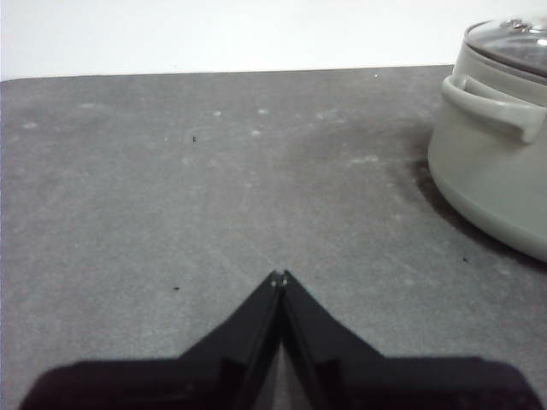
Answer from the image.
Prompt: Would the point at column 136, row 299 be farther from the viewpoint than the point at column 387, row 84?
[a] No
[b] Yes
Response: a

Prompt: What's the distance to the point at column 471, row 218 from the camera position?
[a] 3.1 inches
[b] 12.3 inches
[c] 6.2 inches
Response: b

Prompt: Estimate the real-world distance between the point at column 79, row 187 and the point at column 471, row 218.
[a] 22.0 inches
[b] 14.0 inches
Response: b

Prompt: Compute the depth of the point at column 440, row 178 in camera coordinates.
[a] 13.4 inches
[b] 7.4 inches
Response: a

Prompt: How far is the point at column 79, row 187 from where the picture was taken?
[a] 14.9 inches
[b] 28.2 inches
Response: a

